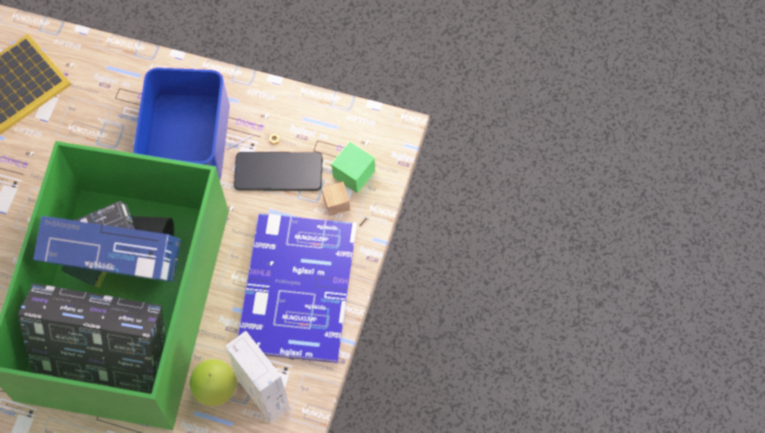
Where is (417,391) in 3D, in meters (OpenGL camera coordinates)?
(0.071, -0.358, -2.839)

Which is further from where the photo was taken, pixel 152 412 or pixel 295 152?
pixel 295 152

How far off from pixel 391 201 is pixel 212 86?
1.200 ft

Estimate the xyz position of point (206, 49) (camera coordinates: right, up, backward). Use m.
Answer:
(-0.403, 0.382, -3.179)

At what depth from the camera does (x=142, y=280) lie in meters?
2.27

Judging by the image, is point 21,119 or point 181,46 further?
point 181,46

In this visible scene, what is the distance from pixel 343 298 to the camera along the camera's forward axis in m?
2.24

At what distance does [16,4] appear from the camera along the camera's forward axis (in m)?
3.24

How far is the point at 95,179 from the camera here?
228.6 cm

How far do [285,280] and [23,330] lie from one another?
42.0cm

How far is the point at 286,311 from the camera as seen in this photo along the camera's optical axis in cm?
222.9

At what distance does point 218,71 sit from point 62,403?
60.2cm

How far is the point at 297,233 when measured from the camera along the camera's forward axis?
2284 millimetres

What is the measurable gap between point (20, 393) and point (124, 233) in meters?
0.30

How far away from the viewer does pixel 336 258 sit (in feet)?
7.43

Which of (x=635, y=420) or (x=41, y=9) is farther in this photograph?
(x=41, y=9)

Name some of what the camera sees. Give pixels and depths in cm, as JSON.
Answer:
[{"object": "box", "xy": [107, 249], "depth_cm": 208.1}, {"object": "phone", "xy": [278, 171], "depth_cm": 233.7}]

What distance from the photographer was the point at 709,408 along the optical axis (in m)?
2.81
